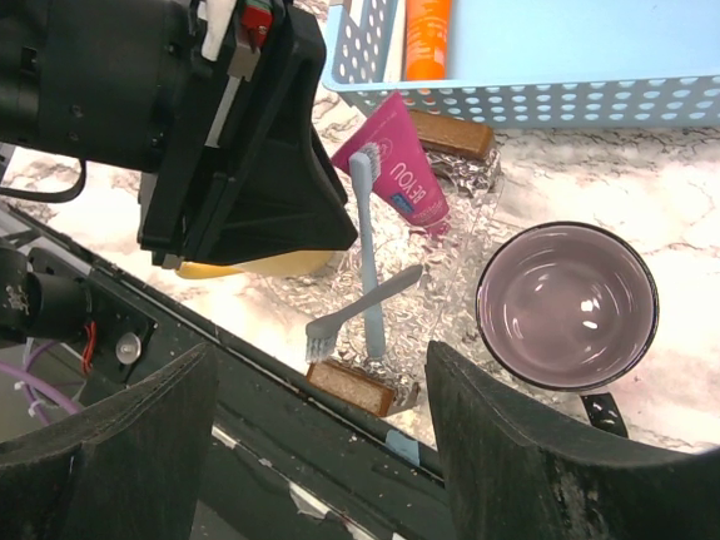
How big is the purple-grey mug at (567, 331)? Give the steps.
Real span ~ 8.8 cm
Endpoints: (567, 222), (567, 391)
Span in the image = 391 - 222 = 169 px
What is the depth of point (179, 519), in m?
0.112
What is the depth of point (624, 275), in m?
0.263
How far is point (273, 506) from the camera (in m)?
0.398
